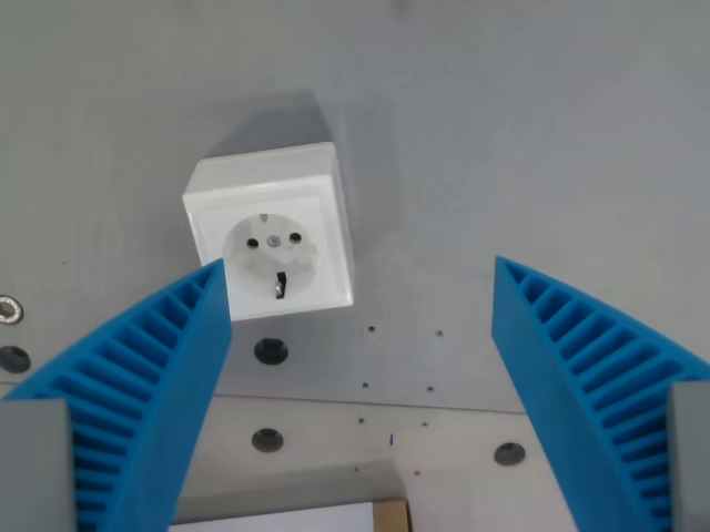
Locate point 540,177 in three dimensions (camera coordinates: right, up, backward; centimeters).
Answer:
(8.6, 4.5, -31.8)

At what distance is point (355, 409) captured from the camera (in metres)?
0.377

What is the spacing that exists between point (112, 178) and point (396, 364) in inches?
6.76

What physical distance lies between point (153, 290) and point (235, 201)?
9.8 centimetres

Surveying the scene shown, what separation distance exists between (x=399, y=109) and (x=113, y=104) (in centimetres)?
12.7

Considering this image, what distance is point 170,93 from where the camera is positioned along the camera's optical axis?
297 millimetres

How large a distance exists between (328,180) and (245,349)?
12.8cm

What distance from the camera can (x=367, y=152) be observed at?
31.0 cm

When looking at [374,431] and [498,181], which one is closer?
[498,181]

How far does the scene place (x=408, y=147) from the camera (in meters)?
0.310

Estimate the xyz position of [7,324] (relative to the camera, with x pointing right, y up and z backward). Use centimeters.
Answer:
(-18.1, -2.6, -34.8)

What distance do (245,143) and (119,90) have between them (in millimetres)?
58

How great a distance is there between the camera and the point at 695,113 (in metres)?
0.305

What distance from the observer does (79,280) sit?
0.338 m

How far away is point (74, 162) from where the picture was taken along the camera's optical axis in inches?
12.20

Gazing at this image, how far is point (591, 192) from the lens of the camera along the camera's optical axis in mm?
321

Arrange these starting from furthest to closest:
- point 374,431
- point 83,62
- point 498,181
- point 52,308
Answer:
point 374,431 > point 52,308 > point 498,181 > point 83,62

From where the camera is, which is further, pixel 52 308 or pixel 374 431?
pixel 374 431

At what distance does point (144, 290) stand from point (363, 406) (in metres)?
0.134

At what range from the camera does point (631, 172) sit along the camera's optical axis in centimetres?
31.7

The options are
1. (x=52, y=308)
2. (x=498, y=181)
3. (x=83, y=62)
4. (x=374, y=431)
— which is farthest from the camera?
(x=374, y=431)

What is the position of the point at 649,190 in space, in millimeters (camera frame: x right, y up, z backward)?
(138, 39, -321)

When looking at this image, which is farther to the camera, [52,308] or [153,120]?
[52,308]
